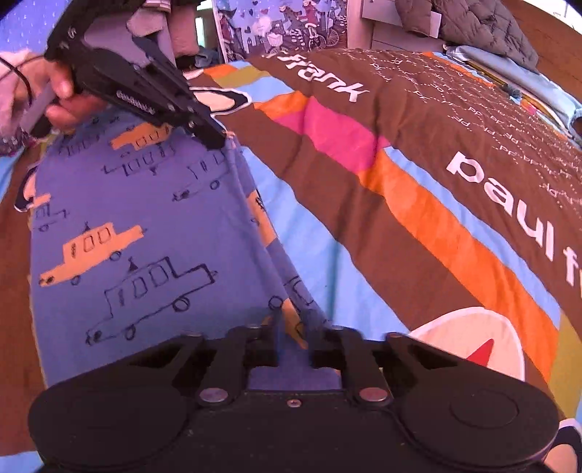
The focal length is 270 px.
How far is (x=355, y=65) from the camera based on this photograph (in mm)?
460

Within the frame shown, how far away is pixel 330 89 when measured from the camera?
0.377 m

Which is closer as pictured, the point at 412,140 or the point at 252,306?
the point at 252,306

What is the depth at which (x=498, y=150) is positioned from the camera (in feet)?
1.062

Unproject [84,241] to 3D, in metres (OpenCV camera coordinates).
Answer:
(-0.173, -0.008, 0.175)

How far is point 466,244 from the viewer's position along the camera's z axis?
207mm

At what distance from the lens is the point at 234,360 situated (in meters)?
0.073

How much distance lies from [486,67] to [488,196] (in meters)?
1.036

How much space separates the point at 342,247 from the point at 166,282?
0.408ft

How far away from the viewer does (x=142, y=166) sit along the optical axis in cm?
22.6

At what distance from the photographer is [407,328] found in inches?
6.43

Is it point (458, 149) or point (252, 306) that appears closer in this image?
point (252, 306)

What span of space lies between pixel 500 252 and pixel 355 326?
0.544 feet

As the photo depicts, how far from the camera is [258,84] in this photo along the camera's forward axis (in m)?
0.370

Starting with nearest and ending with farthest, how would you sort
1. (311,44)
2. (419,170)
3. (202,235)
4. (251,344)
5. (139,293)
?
(251,344), (139,293), (202,235), (419,170), (311,44)

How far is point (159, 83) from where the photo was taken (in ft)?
0.594

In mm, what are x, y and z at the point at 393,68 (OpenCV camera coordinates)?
(227, -420, 494)

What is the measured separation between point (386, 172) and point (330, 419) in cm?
24.9

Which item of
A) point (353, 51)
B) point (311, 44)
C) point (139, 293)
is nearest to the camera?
point (139, 293)

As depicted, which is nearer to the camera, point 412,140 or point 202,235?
point 202,235

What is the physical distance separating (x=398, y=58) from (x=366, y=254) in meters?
0.685

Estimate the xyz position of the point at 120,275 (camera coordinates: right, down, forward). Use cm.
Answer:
(-12.2, 1.7, 16.3)

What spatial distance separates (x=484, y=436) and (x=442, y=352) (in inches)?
1.53
